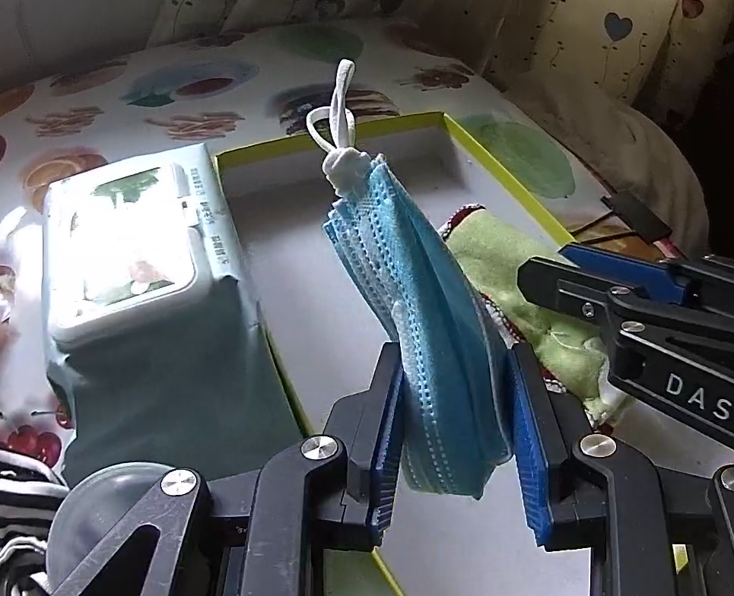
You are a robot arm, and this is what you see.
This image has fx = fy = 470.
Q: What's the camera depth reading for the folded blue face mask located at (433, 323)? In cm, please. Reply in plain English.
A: Roughly 10.6 centimeters.
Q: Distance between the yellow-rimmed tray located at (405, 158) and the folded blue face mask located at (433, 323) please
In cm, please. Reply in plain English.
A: I get 21.3 centimeters.
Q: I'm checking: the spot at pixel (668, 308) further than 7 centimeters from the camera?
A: yes
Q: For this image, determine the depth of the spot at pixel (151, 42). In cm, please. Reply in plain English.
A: 42.9 centimeters or so.
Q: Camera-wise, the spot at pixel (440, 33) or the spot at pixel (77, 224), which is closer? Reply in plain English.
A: That's the spot at pixel (77, 224).
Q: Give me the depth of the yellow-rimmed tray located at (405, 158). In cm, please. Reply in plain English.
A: Somewhere near 29.6 centimeters.
